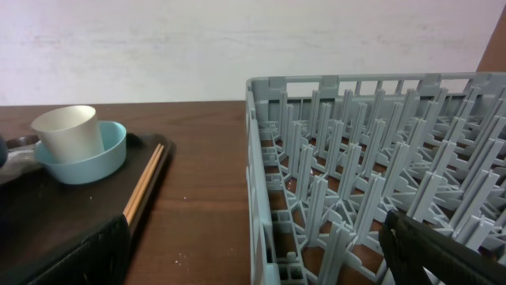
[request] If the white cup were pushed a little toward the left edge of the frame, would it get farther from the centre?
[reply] yes
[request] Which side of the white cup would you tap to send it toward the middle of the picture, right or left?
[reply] left
